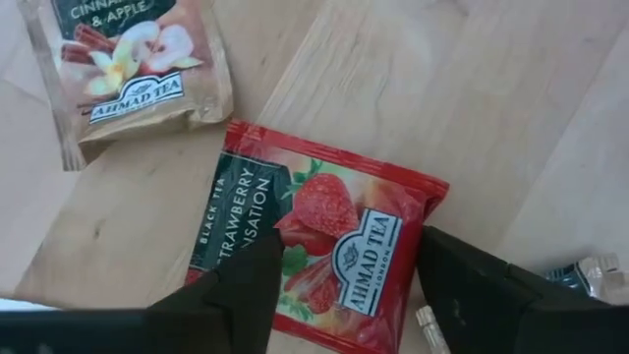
**Question:** Side offset from my fingertips to the red strawberry sachet near (324,247)? Reply in plain English.
**Answer:** Close to 8 millimetres to the left.

**Question:** What's the camera depth reading for the red strawberry sachet near (324,247)? Reply in plain English.
**Answer:** The depth is 93 millimetres.

